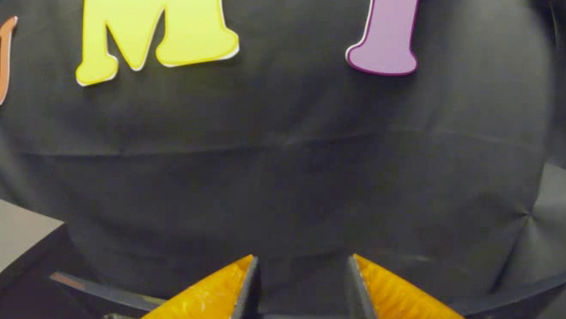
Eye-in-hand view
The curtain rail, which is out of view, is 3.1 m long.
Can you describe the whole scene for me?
A dark, creased fabric-like surface fills most of the view, with colourful cut-off letter shapes along the top in yellow, purple and orange. Two orange gripper fingers with dark inner edges reach in from the bottom. Pale grey areas show at the left and right edges.
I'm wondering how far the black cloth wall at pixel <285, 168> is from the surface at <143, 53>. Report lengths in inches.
13.4
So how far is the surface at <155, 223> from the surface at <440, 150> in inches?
22.6
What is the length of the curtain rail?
The curtain rail is 3.1 m long.
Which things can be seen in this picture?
Colourful letters, dark fabric, orange gripper fingers
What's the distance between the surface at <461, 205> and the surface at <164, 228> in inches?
23.3
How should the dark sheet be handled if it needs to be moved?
Pinch a loose fold and pull gently
